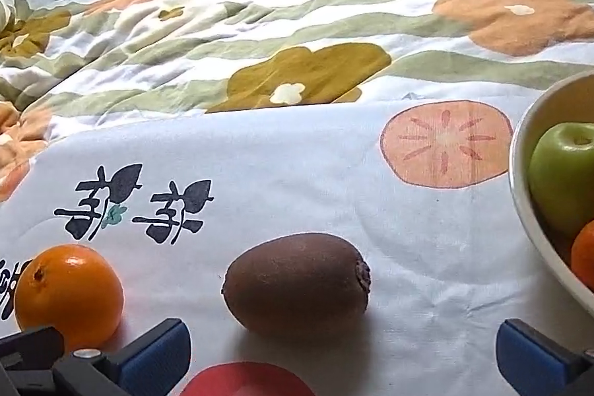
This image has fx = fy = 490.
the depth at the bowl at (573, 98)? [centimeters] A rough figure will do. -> 26 cm
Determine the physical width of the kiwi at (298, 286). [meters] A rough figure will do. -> 0.05 m
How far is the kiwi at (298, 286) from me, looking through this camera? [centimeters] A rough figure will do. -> 20 cm
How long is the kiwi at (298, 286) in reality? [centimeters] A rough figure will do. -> 7 cm
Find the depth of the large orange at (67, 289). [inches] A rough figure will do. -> 8 in
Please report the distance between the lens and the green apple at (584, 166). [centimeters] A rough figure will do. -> 19 cm
